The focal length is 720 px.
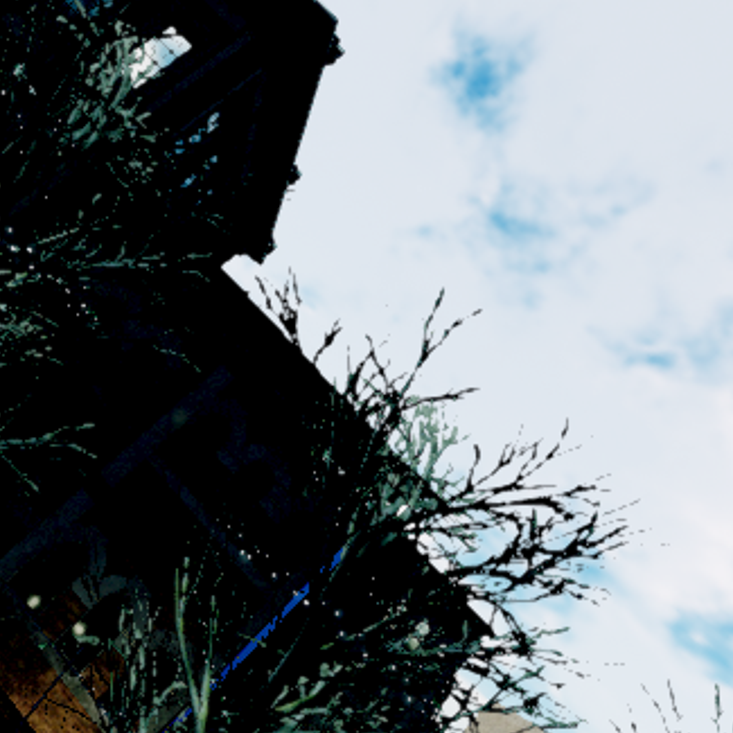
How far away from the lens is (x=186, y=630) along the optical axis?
10.4m

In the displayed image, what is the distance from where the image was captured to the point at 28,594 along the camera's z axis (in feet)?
33.1

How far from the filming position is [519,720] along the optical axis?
138 ft

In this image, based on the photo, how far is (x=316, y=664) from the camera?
7.25 metres

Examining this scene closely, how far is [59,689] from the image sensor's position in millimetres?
9826

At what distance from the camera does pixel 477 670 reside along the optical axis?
259 inches

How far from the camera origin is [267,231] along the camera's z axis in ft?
67.8
